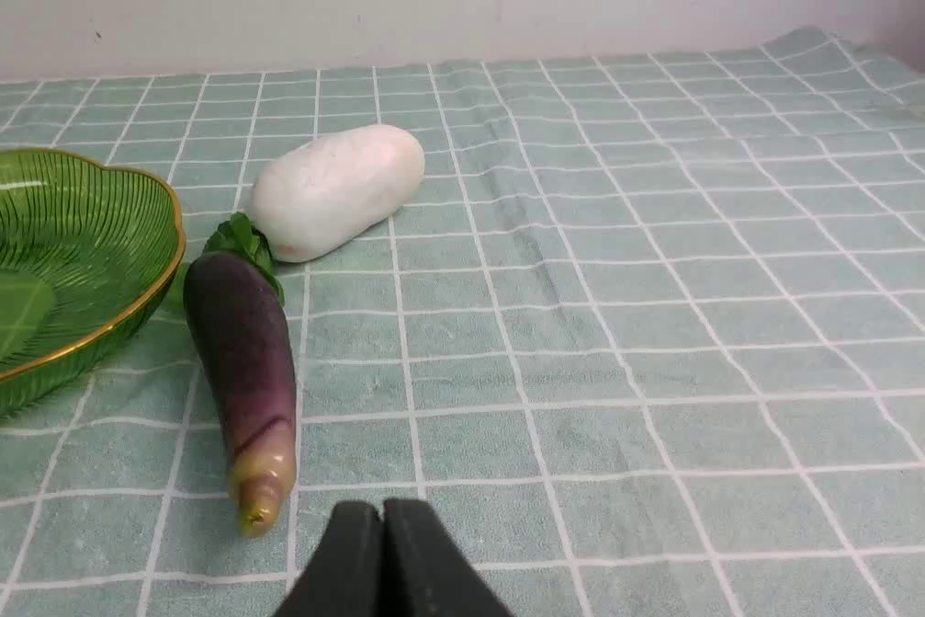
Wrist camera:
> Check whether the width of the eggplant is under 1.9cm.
no
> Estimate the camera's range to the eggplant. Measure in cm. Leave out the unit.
32.7
